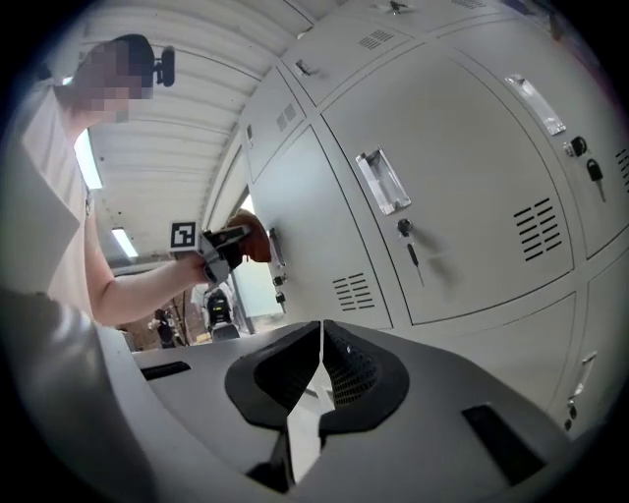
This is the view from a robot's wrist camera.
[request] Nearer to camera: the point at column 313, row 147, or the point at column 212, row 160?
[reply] The point at column 313, row 147
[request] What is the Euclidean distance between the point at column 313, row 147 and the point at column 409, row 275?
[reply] 29.1 cm
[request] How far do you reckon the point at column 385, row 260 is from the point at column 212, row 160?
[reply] 227.7 cm
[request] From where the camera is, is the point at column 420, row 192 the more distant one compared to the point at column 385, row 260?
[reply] Nope
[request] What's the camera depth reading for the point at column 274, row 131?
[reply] 34.3 cm
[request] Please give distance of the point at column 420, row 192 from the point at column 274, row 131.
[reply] 40.2 cm
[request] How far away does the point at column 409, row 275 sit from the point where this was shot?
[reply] 18.6 cm
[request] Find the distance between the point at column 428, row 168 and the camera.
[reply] 15.3 cm
